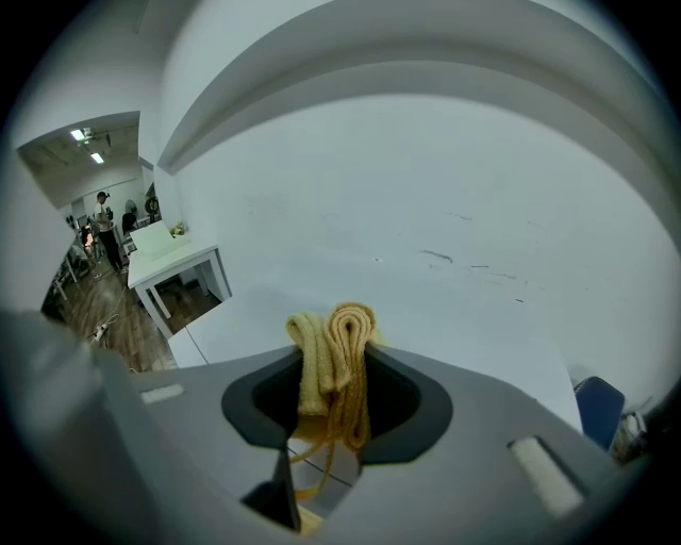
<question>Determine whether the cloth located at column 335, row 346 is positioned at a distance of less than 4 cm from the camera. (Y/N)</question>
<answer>N</answer>
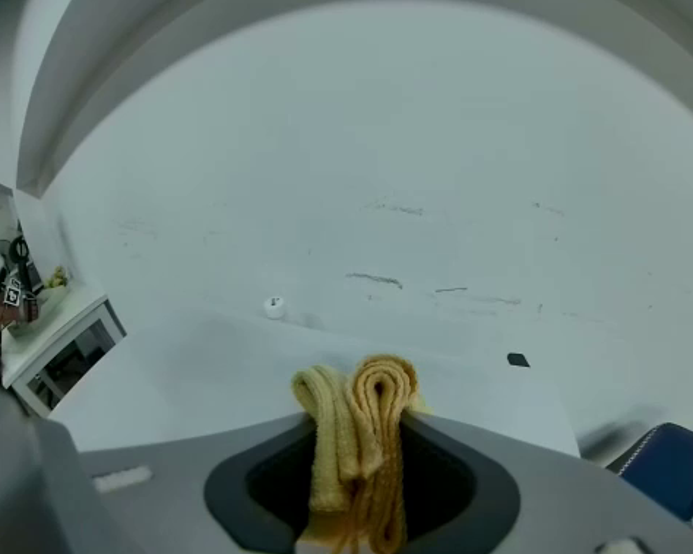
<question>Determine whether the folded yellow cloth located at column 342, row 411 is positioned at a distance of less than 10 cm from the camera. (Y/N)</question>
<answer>Y</answer>
